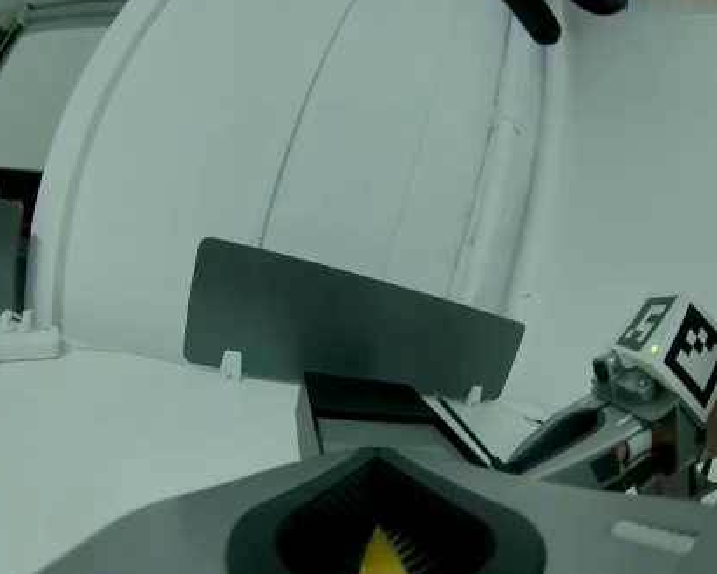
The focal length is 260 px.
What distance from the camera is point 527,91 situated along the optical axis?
756 mm

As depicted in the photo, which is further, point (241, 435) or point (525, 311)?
point (525, 311)

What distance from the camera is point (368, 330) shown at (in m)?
0.534

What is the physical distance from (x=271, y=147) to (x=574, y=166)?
110.9 centimetres

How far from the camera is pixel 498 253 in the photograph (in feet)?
2.471

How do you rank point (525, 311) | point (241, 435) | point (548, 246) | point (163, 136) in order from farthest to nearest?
1. point (548, 246)
2. point (525, 311)
3. point (163, 136)
4. point (241, 435)

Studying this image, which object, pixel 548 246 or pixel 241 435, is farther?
pixel 548 246

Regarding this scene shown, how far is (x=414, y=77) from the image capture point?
2.082 feet

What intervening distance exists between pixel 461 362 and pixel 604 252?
653mm

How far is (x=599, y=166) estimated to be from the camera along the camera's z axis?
741 mm

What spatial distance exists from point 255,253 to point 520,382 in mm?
956

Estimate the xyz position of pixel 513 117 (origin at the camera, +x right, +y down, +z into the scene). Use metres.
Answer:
(0.450, -0.518, 0.651)

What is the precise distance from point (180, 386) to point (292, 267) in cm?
28.8

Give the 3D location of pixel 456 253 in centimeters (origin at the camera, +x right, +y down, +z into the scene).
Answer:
(27.8, -9.9, 72.4)

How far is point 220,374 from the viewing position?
452mm

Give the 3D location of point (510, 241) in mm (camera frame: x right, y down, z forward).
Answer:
(480, -154, 765)

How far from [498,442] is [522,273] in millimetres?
500

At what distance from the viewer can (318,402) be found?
326 millimetres

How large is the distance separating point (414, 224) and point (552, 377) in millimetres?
702

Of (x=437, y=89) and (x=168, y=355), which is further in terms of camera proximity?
(x=437, y=89)

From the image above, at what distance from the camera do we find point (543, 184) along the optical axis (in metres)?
0.724

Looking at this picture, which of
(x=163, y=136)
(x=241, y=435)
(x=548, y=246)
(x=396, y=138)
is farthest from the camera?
(x=548, y=246)

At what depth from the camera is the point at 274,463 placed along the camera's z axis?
0.929ft
